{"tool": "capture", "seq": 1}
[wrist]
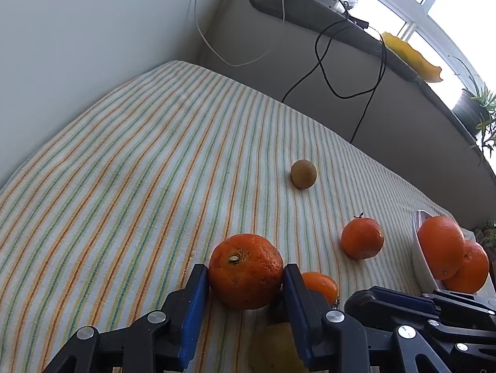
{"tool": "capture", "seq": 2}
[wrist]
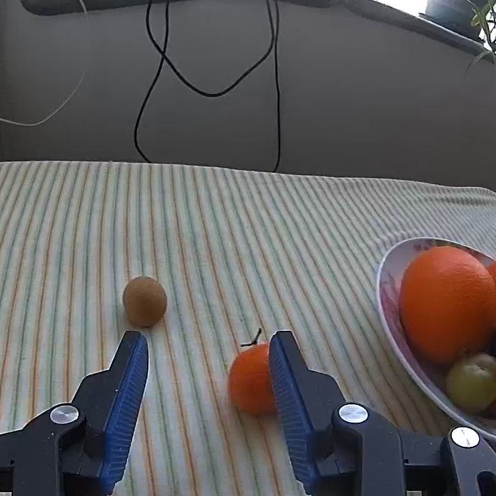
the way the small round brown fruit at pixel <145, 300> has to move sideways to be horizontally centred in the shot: right.
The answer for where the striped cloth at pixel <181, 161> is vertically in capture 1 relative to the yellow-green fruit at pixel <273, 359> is up.
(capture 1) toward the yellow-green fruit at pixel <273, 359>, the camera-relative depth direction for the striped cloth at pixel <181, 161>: closer
